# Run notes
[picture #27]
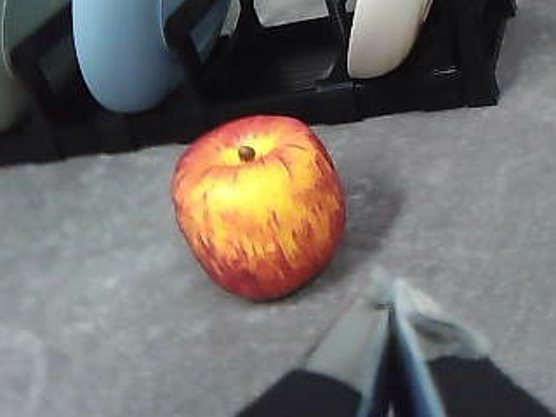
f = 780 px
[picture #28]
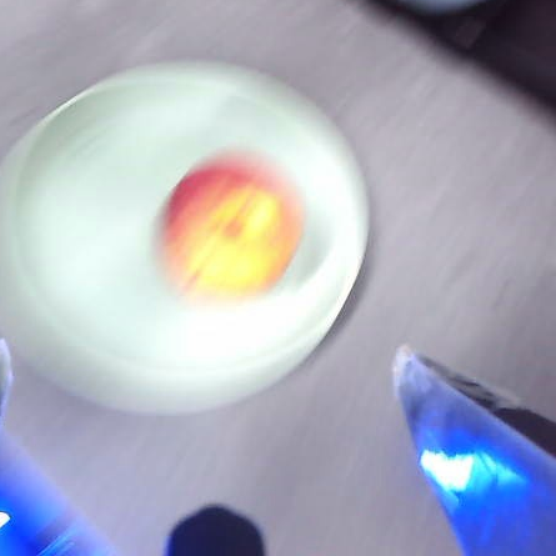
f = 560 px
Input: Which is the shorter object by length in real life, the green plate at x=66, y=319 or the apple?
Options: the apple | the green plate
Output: the apple
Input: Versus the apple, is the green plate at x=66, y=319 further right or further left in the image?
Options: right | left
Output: left
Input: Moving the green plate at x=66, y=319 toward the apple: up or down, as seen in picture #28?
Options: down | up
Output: up
